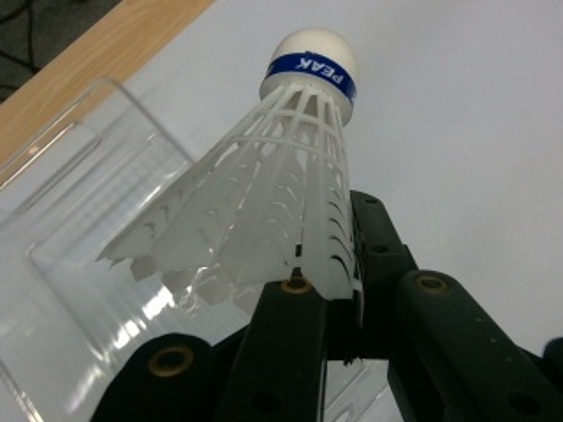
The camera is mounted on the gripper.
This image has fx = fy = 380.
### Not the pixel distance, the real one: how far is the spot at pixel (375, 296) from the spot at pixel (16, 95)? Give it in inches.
Just about 17 in.

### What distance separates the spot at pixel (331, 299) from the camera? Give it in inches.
Roughly 3 in from the viewpoint.

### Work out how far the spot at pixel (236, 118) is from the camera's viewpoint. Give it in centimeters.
The camera is 31 cm from the spot at pixel (236, 118).

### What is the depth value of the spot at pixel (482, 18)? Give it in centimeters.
Depth: 30 cm.

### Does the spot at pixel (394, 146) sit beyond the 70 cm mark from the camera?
nope

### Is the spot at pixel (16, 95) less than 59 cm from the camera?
yep

